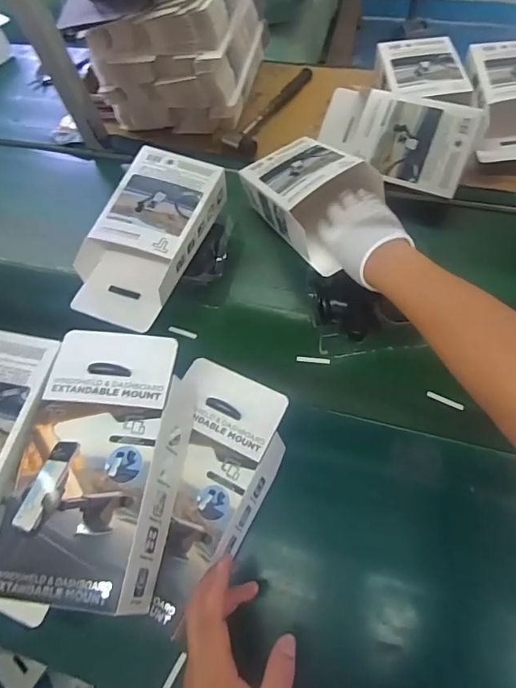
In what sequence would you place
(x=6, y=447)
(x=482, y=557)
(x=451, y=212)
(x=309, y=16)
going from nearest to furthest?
(x=6, y=447), (x=482, y=557), (x=451, y=212), (x=309, y=16)

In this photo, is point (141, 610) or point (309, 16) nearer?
point (141, 610)

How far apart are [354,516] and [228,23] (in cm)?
79.4

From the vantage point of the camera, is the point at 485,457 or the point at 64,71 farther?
the point at 64,71

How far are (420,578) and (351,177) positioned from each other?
0.52 meters

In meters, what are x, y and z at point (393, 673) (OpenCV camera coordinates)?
(0.155, 0.372, 0.545)

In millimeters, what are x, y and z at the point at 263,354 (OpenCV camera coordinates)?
(8, 14, 654)

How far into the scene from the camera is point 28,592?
0.42 meters

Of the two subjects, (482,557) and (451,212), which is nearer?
(482,557)

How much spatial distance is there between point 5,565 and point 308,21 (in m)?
1.89

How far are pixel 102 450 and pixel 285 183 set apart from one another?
0.44m

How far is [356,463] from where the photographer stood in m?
0.60

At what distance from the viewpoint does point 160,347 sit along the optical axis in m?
0.50

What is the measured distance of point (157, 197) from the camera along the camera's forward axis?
620 mm

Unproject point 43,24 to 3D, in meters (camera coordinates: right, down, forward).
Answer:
(-0.339, -0.506, 0.678)

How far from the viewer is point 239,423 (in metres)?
0.53

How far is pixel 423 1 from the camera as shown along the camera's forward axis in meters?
2.10

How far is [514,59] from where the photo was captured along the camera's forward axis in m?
0.75

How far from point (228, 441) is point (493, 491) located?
1.012ft

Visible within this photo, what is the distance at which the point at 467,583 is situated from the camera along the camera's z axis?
1.747 ft

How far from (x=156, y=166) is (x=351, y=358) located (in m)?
0.40

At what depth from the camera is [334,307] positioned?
610mm

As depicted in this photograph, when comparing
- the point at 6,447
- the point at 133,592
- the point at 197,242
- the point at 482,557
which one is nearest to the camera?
the point at 133,592
